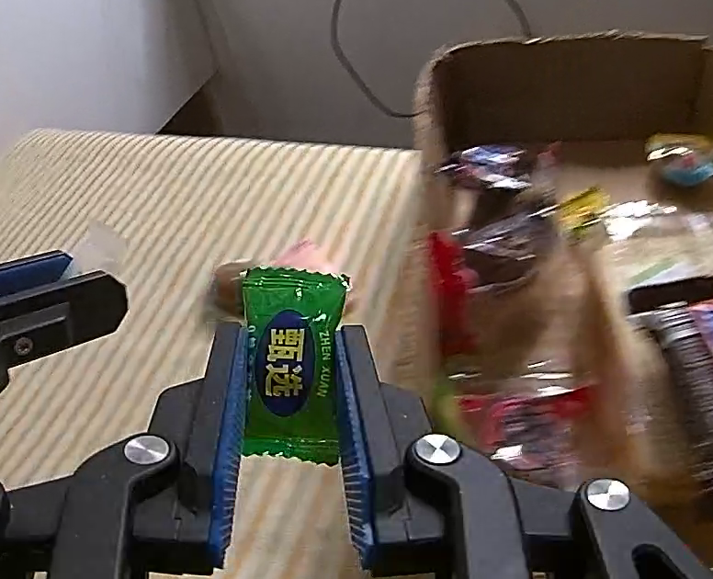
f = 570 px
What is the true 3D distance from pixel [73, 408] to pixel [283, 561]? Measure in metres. About 0.124 m, straight-line.
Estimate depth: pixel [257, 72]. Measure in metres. Somewhere near 0.677 m.
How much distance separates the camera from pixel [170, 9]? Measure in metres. Somewhere near 0.594 m.
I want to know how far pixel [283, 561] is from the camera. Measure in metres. 0.186 m from the camera.
